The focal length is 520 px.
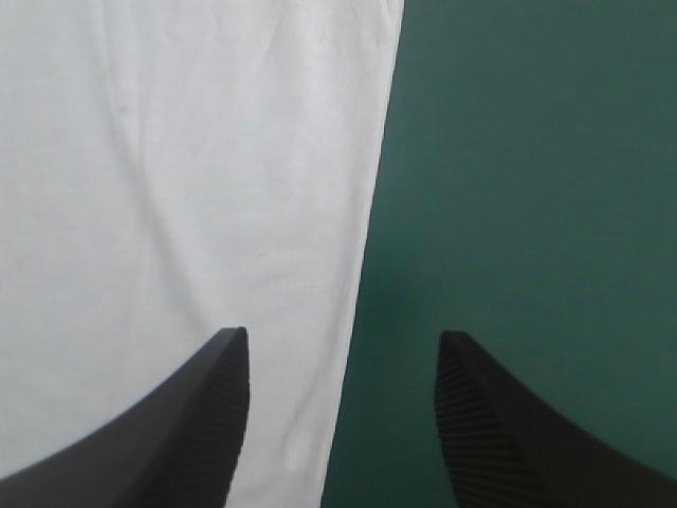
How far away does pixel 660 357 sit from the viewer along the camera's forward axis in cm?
29.1

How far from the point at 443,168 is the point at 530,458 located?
24.2 centimetres

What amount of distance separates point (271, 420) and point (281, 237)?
0.104 metres

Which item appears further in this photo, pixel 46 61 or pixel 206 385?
pixel 46 61

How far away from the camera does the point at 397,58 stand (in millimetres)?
306

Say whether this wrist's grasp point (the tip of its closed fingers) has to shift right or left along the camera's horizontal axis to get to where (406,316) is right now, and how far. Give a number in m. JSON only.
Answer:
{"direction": "right", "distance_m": 0.038}

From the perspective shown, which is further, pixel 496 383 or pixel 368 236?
pixel 368 236

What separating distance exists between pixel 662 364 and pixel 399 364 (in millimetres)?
145

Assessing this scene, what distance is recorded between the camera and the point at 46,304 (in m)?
0.304

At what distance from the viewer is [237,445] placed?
4.38 inches

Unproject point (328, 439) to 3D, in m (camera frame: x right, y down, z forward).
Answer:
(-0.005, 0.119, 0.298)

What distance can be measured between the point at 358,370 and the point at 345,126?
141 mm

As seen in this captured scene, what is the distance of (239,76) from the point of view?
30.9 centimetres

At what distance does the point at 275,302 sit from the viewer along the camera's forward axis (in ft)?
0.988

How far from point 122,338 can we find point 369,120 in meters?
0.190

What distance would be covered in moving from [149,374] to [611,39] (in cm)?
32.6

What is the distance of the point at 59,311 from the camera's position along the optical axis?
0.304 metres

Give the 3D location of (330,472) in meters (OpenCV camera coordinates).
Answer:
(-0.004, 0.137, 0.297)

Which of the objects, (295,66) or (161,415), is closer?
(161,415)

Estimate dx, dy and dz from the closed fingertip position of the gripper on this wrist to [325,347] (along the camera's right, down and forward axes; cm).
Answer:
(-0.8, 3.5, 17.6)

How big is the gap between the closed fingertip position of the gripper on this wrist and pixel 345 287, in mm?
178

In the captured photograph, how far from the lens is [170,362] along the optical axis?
0.990 ft

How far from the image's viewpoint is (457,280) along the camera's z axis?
0.298 metres

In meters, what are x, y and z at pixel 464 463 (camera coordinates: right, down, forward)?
(0.024, 0.044, 0.100)

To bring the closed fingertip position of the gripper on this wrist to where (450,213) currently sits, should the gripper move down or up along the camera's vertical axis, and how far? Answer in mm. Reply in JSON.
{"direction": "up", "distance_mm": 41}
